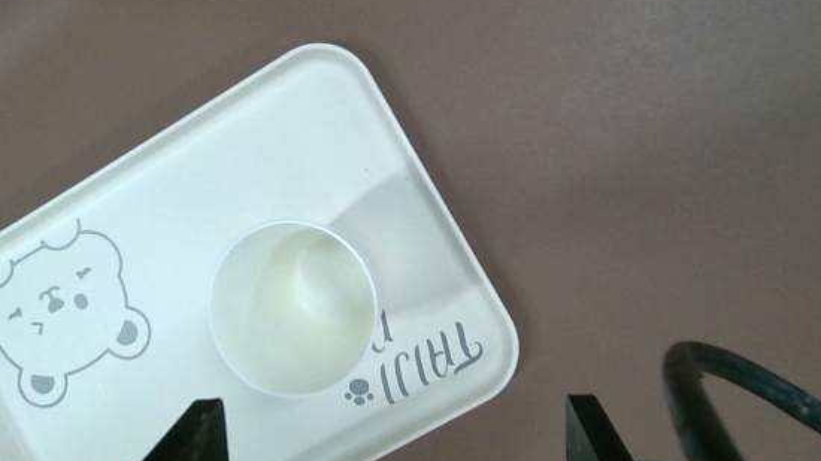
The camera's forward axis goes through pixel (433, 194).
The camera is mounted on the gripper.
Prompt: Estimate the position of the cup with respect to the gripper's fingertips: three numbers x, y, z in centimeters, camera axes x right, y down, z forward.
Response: (-6.9, 0.8, 17.0)

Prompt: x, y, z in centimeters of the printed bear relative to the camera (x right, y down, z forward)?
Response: (-22.7, 7.2, 34.8)

